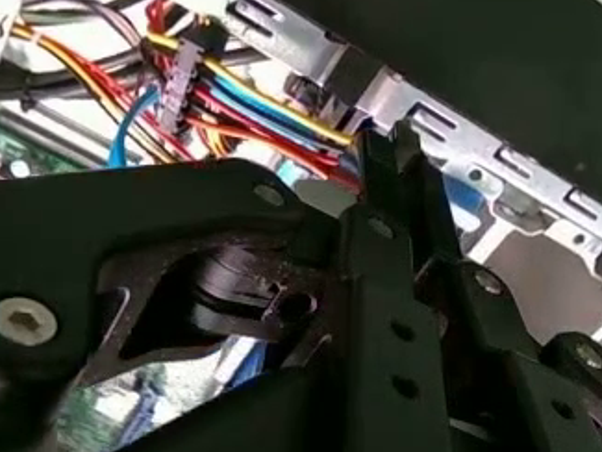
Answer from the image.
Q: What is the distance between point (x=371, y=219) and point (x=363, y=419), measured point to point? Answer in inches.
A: Close to 2.0 inches.
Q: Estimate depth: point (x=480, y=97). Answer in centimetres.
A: Looks like 16.4 centimetres.
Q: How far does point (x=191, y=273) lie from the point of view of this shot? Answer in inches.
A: Roughly 4.4 inches.
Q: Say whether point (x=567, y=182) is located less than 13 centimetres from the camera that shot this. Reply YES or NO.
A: NO.
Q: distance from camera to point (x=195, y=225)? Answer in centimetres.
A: Its depth is about 9.9 centimetres.
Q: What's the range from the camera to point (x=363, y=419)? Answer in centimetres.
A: I'd estimate 7.5 centimetres.
